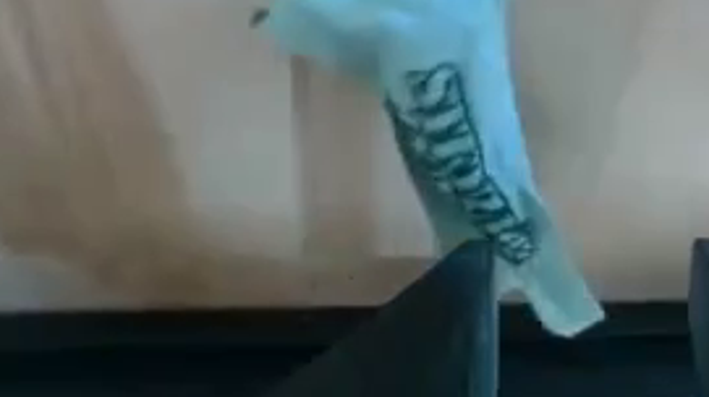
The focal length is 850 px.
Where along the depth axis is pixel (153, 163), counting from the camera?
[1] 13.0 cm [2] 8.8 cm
[1]
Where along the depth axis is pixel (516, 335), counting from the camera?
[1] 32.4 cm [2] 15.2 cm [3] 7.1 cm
[2]
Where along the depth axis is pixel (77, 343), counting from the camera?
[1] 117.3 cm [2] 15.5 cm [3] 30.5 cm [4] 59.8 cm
[2]
